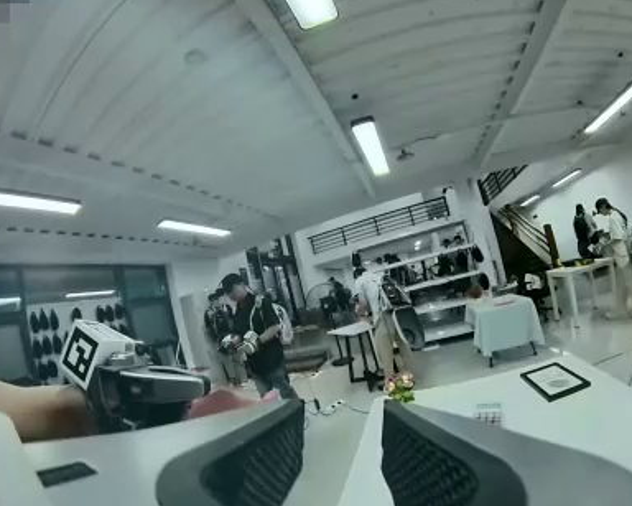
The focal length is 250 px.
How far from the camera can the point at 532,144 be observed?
10.598ft

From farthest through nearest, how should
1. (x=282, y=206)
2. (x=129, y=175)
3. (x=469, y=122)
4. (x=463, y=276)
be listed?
(x=282, y=206)
(x=463, y=276)
(x=469, y=122)
(x=129, y=175)

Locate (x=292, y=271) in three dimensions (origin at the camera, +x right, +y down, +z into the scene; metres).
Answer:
(-0.543, 0.403, 5.587)

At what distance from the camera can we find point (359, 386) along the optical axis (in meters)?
2.817

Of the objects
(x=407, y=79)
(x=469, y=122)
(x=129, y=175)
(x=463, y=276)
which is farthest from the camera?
(x=463, y=276)

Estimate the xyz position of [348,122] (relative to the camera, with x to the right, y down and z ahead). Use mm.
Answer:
(313, -1391, 2496)

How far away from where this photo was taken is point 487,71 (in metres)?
1.797

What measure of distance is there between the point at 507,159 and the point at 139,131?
5.165 metres

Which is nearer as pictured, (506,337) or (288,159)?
(506,337)

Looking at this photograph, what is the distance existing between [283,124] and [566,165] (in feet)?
18.435

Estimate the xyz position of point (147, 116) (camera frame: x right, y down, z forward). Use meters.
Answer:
(-1.371, -1.112, 1.729)

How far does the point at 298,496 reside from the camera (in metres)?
1.212

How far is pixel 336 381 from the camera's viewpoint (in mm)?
3197

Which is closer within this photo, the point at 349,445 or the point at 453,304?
the point at 349,445

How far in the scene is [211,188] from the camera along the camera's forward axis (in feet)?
10.447

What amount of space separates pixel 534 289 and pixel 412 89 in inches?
137.93

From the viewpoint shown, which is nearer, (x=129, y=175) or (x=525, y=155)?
(x=129, y=175)

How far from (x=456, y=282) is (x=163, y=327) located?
5.345m

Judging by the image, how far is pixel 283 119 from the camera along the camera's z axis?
226.1 cm

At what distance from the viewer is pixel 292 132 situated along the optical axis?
248.9cm

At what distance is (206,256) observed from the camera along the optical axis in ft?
17.582

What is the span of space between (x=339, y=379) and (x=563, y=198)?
6002 mm

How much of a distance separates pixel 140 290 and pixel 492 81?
5922mm
